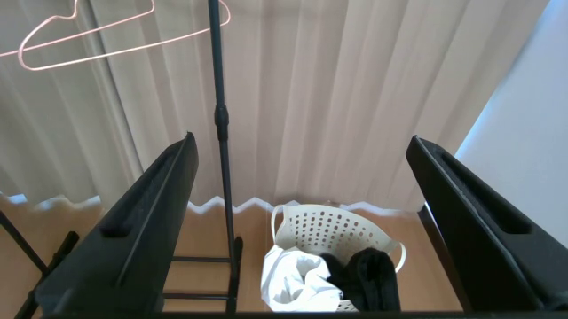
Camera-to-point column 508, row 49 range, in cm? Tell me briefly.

I'd estimate 101.5 centimetres.

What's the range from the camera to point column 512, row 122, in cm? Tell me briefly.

104.5 centimetres from the camera.

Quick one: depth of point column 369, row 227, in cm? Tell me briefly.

The camera is 113.4 centimetres from point column 369, row 227.

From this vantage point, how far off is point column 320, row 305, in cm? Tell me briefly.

Maybe 87.2 centimetres.

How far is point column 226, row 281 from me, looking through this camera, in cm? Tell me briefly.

Estimated at 123.1 centimetres.

